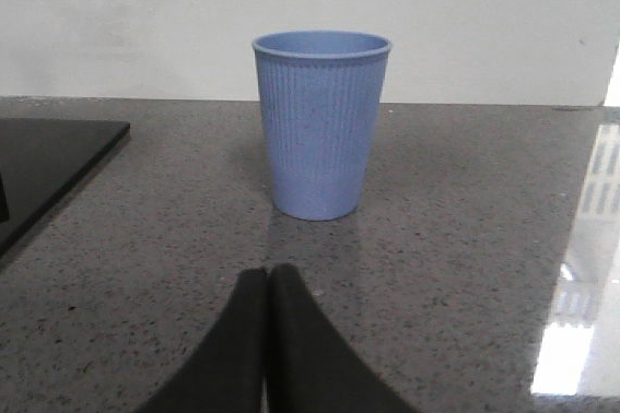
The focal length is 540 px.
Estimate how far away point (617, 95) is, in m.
0.561
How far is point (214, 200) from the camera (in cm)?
36.3
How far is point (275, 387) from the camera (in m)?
0.092
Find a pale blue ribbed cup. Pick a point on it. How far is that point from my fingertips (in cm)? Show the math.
Where the fingertips would meet: pixel (280, 307), depth ≈ 11.7 cm
Pale blue ribbed cup: pixel (319, 77), depth ≈ 28.1 cm
Forward = object depth - fingertip depth = 28.1 - 11.7 = 16.4 cm
Right of the fingertips ≈ 2.5 cm
Down from the fingertips ≈ -7.5 cm
Distance = sqrt(forward^2 + right^2 + down^2) = sqrt(16.4^2 + 2.5^2 + (-7.5)^2) = 18.2 cm
